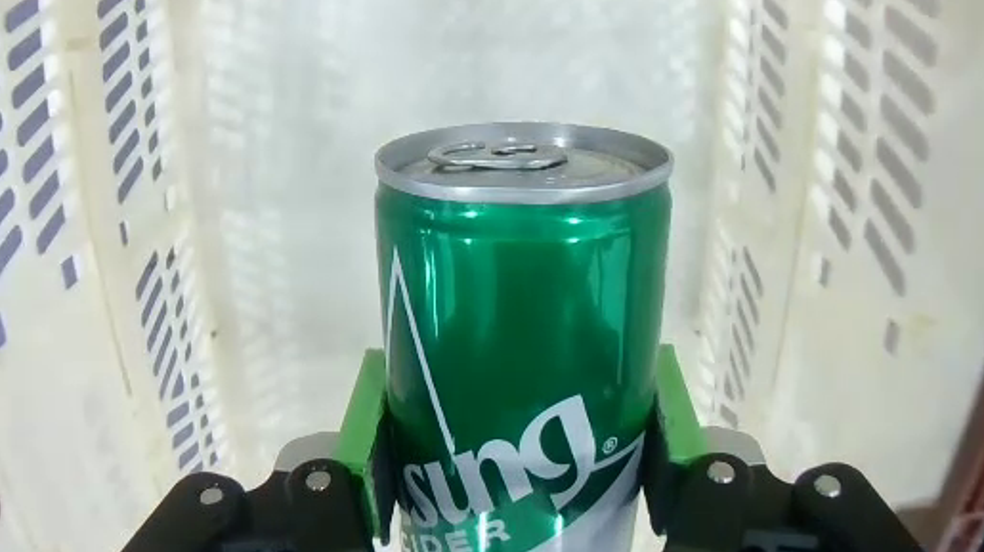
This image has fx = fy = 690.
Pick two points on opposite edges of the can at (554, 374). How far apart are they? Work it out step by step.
Physical size: about 4.7 cm
Endpoints: (386, 374), (654, 374)
Size in pixels = 654 - 386 = 268 px
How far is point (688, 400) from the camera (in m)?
0.122
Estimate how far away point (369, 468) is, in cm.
10.7
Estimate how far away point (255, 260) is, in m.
0.311
